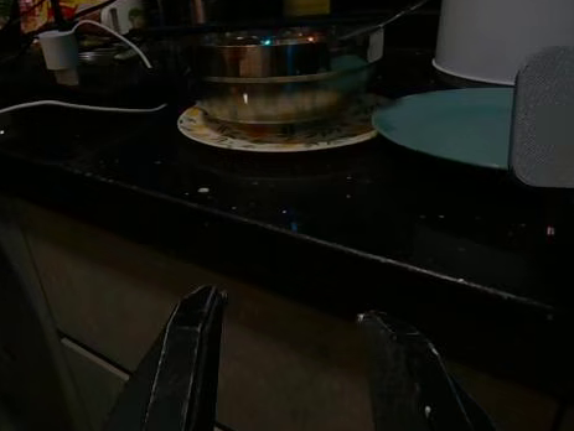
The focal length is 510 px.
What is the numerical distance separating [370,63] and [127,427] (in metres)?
0.380

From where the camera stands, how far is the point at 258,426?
0.387m

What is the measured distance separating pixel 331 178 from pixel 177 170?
0.354 feet

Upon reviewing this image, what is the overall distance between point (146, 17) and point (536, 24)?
59.0 centimetres

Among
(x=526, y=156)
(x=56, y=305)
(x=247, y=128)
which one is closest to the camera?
(x=526, y=156)

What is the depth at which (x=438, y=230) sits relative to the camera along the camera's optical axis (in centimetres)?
26.1

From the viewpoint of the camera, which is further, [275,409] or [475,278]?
[275,409]

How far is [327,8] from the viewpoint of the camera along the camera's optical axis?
2.336 ft

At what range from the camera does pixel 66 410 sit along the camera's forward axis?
2.106 feet

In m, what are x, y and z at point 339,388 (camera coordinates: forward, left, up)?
(0.318, -0.033, -0.109)

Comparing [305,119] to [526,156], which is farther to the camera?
[305,119]

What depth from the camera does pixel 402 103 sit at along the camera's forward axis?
1.422 feet

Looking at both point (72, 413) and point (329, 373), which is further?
point (72, 413)

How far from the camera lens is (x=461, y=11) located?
517mm

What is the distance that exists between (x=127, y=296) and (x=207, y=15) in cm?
39.4

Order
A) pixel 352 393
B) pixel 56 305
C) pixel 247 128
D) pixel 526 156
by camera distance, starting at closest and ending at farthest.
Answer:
1. pixel 526 156
2. pixel 352 393
3. pixel 247 128
4. pixel 56 305

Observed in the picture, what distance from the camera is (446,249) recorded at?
24.4 centimetres

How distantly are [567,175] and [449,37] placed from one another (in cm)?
38.0

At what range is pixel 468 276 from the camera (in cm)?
22.2

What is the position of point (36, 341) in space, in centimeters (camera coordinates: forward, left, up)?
(60.3, 30.9, -15.5)

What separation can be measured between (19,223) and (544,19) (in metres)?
0.529

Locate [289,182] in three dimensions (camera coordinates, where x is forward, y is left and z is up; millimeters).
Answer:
(329, -1, 22)

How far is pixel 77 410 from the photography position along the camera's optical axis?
0.620m
